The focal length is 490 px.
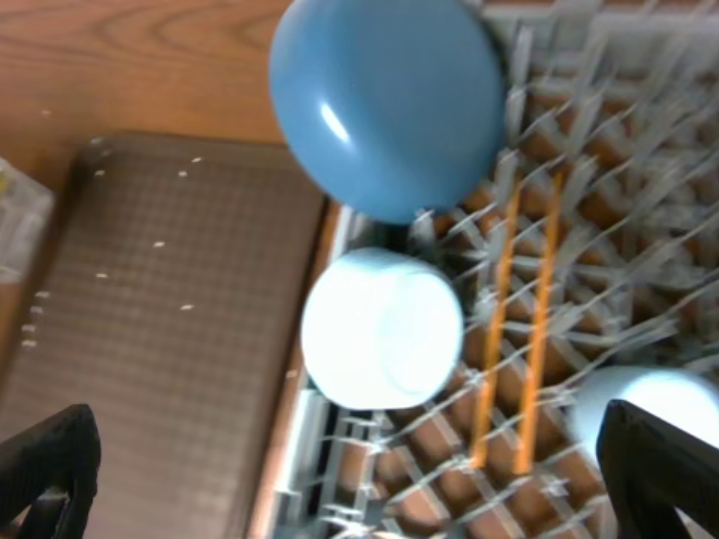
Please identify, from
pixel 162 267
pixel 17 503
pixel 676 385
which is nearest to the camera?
pixel 17 503

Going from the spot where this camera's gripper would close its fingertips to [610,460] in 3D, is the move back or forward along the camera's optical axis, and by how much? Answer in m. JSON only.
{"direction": "back", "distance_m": 0.017}

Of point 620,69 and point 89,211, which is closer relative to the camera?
point 620,69

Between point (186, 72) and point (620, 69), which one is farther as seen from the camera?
point (186, 72)

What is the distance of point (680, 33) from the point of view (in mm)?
393

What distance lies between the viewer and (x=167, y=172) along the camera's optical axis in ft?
1.68

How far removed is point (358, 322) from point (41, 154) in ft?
1.58

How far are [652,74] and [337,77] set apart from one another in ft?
0.97

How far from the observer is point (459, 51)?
359mm

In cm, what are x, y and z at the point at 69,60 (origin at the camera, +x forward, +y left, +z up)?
(59.6, 36.3, 26.1)

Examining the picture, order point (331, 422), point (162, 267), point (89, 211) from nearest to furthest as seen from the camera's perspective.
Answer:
1. point (331, 422)
2. point (162, 267)
3. point (89, 211)

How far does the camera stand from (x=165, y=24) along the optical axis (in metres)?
0.58

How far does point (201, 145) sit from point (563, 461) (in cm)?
44.6

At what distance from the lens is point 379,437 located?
0.39 meters

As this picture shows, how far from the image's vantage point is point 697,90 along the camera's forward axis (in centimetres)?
41.6

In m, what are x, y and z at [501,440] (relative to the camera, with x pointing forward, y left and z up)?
(0.376, -0.109, -0.132)

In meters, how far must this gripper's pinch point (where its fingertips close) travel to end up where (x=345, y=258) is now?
0.25

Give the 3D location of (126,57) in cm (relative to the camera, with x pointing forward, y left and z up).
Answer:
(57.8, 28.2, 25.7)

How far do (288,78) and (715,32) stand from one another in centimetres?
34.2

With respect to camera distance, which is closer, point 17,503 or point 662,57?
point 17,503

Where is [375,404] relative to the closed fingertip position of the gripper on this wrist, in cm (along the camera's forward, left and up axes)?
(23.0, -1.2, -5.6)

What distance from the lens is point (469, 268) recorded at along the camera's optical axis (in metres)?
0.41

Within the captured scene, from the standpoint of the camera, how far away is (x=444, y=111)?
1.136ft

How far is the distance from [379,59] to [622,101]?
0.799 ft

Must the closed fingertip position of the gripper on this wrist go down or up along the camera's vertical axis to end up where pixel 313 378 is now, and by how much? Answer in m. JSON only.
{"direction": "down", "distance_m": 0.038}

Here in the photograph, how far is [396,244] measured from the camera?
43.6 cm

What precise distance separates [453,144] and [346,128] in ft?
0.27
